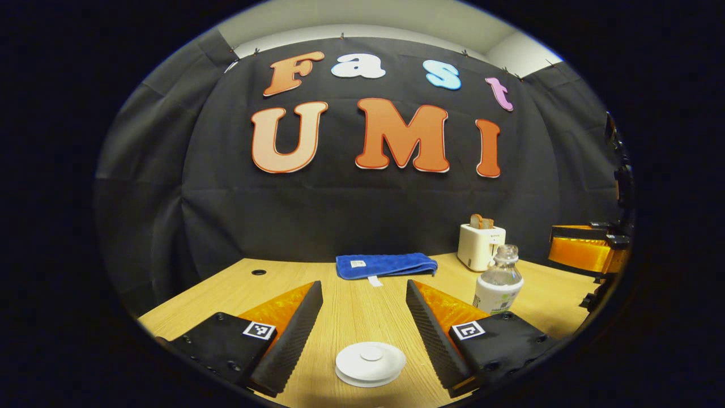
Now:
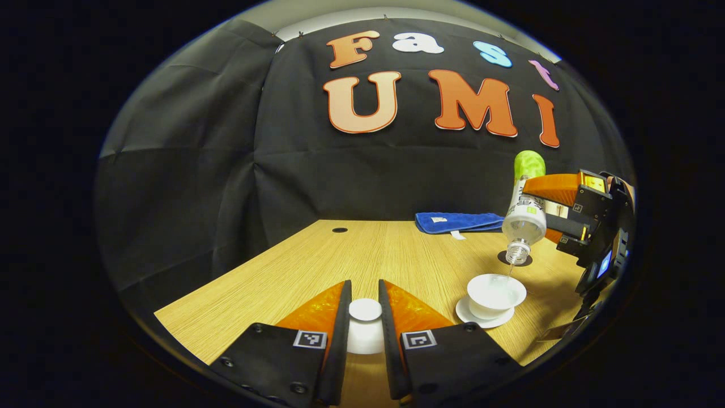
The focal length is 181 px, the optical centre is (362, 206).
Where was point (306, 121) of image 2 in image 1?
[231, 156]
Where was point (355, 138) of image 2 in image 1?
[274, 178]
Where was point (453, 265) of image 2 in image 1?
[356, 317]
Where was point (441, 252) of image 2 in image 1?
[350, 302]
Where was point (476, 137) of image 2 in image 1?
[401, 176]
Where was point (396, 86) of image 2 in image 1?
[320, 120]
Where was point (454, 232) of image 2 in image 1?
[372, 278]
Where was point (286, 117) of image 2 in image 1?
[214, 150]
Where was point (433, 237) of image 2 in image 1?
[348, 283]
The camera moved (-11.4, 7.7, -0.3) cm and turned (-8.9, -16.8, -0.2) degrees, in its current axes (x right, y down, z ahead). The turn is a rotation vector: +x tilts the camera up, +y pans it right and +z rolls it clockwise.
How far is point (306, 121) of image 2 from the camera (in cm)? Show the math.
Same point in image 1: (231, 156)
Lens distortion: too large to triangulate
Depth ≈ 65.2 cm
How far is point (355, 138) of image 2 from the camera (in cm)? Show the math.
Same point in image 1: (274, 178)
Lens distortion: too large to triangulate
Depth ≈ 64.4 cm
